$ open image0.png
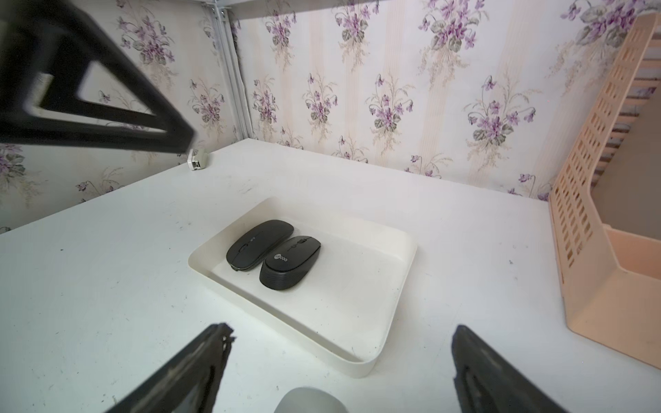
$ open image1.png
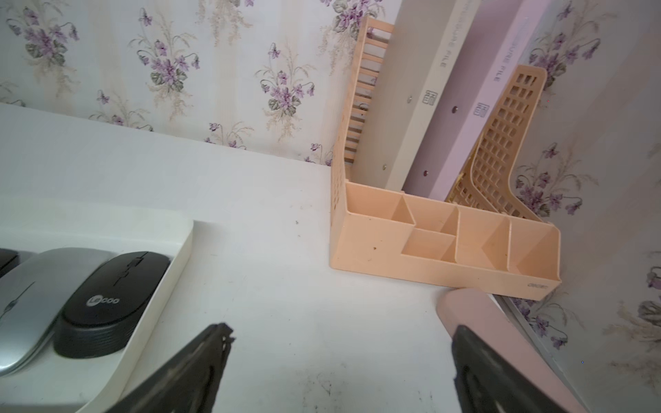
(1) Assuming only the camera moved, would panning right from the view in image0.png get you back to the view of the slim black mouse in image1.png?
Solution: Yes
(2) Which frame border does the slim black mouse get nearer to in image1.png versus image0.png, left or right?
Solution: Left
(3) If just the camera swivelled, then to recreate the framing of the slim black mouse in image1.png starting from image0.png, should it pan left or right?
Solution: Right
